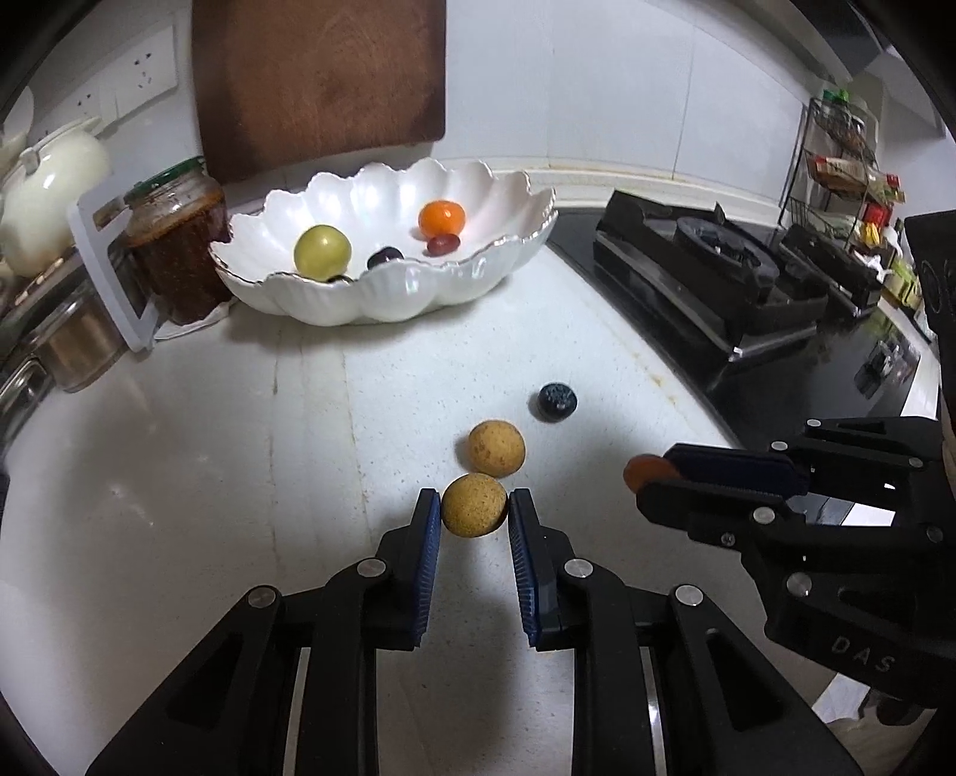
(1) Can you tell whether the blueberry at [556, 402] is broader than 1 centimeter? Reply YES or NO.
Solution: YES
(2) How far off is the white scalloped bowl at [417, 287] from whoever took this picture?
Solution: 19.0 centimeters
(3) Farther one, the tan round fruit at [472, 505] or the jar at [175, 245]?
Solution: The jar
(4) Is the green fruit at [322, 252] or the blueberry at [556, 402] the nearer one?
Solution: The blueberry
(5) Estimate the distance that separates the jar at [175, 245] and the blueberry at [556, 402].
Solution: 31.1 centimeters
